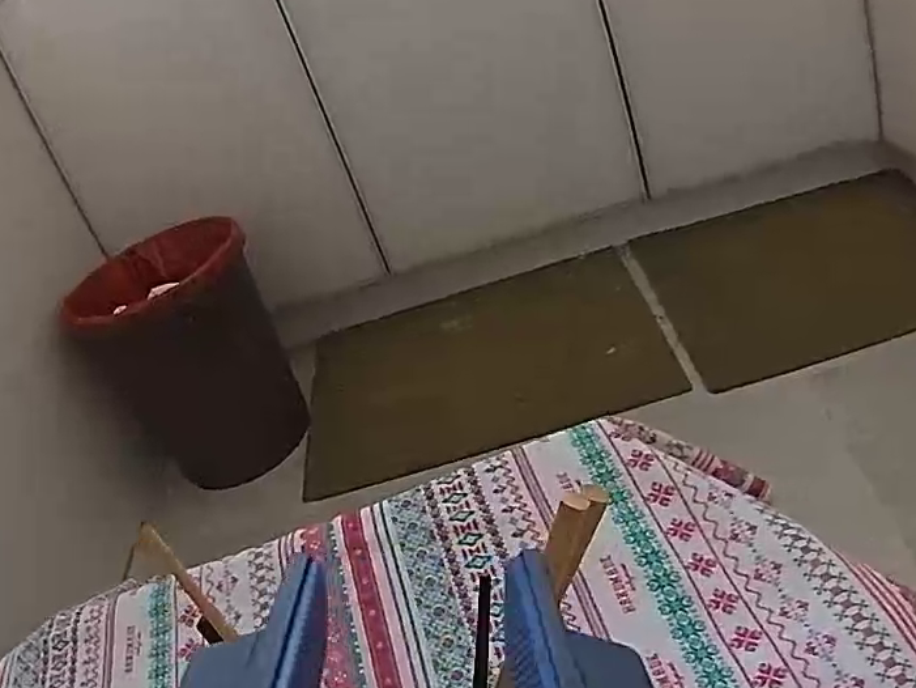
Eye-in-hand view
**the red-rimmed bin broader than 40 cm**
no

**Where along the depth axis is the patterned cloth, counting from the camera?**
40.4 cm

